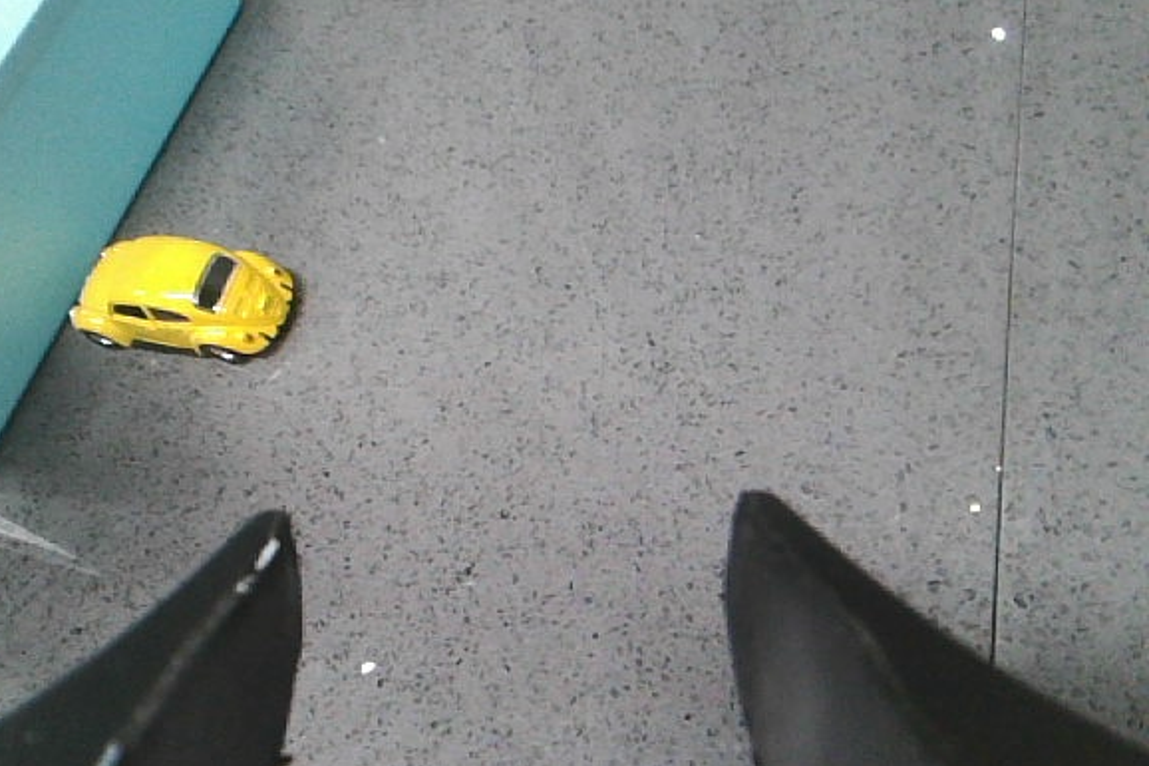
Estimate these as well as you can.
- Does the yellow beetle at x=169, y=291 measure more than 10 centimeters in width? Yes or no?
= No
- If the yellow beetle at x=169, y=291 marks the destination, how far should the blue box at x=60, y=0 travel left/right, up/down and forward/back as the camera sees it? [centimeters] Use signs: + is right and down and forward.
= 5.7, 12.8, -2.7
